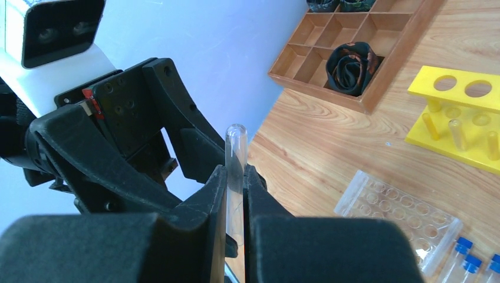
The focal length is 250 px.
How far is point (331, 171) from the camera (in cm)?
45.0
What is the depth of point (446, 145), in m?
0.338
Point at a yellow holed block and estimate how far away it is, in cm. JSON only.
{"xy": [473, 127], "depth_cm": 32.7}
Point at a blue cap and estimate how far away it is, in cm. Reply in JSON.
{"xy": [473, 262], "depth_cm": 28.2}
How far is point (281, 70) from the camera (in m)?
0.620
